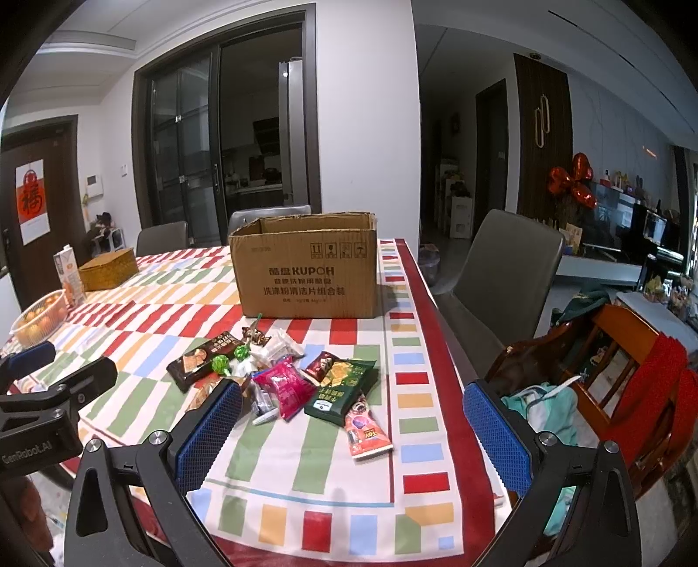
sensor-to-surface at (272, 158) distance: 3.42 m
range to the surface at (563, 365): 0.43 m
depth to the surface at (542, 115): 1.53 m
which nearer the surface at (213, 105) or the surface at (276, 82): the surface at (213, 105)
the surface at (269, 186) depth (from camera): 3.32 m
depth of the surface at (223, 124): 3.01 m
Distance (the surface at (276, 82), the surface at (223, 124)): 1.01 m
d(the surface at (272, 158), the surface at (542, 115)): 3.47 m
